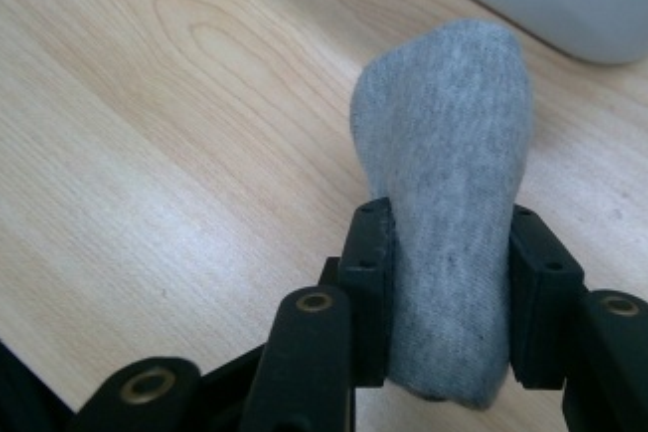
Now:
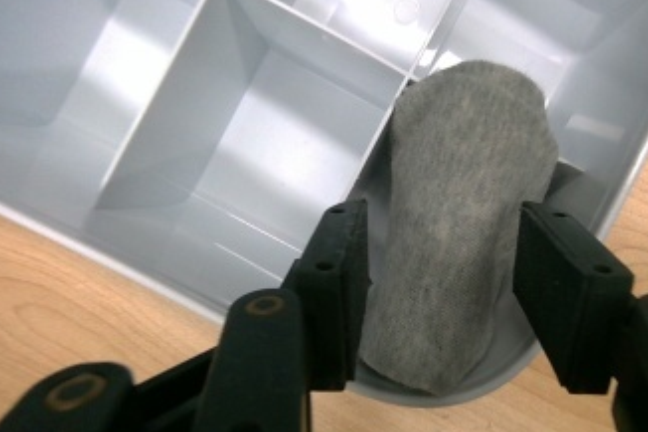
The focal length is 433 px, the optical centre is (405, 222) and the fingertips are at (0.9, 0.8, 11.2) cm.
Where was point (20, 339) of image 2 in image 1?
[188, 56]
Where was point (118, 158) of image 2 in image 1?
out of view
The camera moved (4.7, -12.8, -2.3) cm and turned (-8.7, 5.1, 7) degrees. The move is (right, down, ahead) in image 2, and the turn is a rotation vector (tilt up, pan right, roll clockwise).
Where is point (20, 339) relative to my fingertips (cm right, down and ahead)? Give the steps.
Match in image 1: (188, 56)
Lens distortion: small
Without the rotation = (188, 56) rotated by (8.7, -5.1, -7) degrees = (93, -2)
Shift in y = -2 − 339 = -341 px
Pixels from centre = -2 − 222 = -224 px
Depth = (focal length × move down − pixels from centre × move ahead) / shift = (433 × (-12.8) − (-224) × (-2.3)) / (-341) = (-5542.4 − 515.2) / (-341) = -6057.6 / (-341) = 17.8 cm
Right of the camera ≈ -16.0 cm
Down from the camera ≈ 4.9 cm
From the fingertips = (right, down, depth) − fingertips = (-16.0, 4.9, 17.8) − (0.9, 0.8, 11.2) = (-16.9, 4.1, 6.6) cm
Between the fingers? no
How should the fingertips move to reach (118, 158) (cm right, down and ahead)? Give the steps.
Match in image 1: out of view, so can't triangulate
Estimated depth ≈ 12.0 cm
Right of the camera = (x − centre x) × depth / focal length = (118 − 405) × 12.0 / 433 = -8.0 cm
Down from the camera = (y − centre y) × depth / focal length = (158 − 222) × 12.0 / 433 = -1.8 cm
From the fingertips = (right, down, depth) − fingertips = (-8.0, -1.8, 12.0) − (0.9, 0.8, 11.2) = (-8.9, -2.6, 0.8) cm
Between the fingers? no
